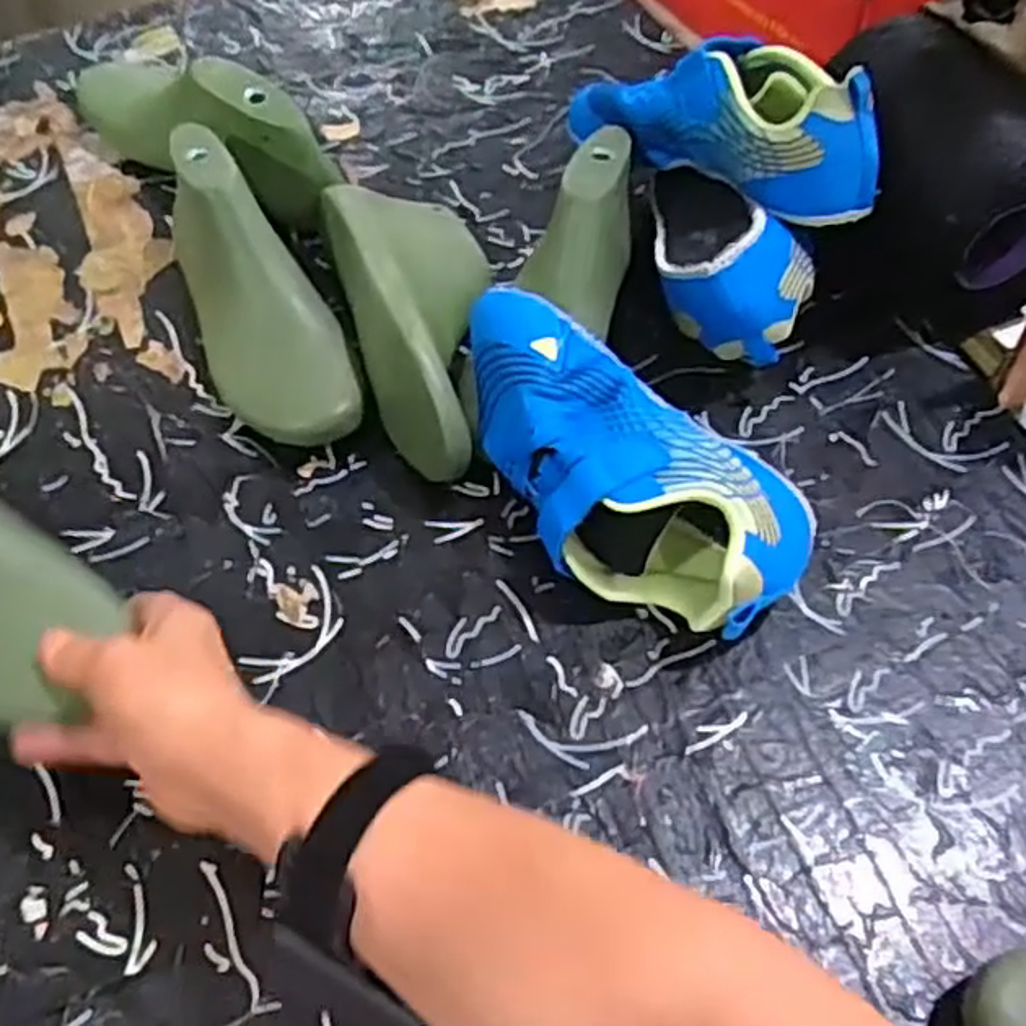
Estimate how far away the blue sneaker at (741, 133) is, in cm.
60.9
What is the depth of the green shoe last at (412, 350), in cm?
59.1
